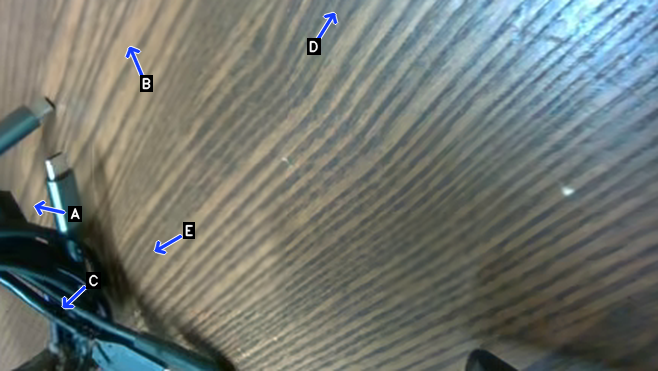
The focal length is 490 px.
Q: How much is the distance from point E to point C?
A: Best guess: 4.7 cm.
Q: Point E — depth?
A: About 17.4 cm.
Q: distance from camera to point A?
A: The depth is 22.1 cm.
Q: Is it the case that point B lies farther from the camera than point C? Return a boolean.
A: False
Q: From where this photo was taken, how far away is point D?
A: Point D sits about 10.5 cm away.
